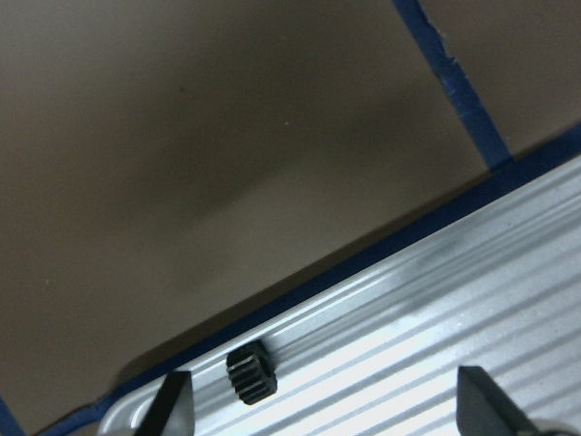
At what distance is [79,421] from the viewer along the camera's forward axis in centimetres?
19.8

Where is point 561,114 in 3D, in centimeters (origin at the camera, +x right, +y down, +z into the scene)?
(10.4, -4.0, 17.0)

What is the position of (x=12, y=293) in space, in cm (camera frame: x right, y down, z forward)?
(-12.2, 3.3, 19.5)

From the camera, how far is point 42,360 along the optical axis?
19.7 cm

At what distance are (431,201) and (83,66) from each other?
0.500 feet

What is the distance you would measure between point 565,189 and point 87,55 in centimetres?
19.8

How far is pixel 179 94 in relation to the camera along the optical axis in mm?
182

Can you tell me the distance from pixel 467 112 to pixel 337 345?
0.351 ft

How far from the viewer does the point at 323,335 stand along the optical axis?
185 mm

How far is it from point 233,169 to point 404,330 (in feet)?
0.315

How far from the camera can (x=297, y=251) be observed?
0.184 m

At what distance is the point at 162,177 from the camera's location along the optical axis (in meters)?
0.185

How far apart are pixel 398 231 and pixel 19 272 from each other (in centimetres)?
16.3

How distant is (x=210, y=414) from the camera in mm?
192

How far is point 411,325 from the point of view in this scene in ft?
0.595

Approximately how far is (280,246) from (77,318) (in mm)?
95

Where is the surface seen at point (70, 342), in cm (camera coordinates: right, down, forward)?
(-9.6, 5.5, 19.5)

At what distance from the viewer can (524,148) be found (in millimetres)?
172
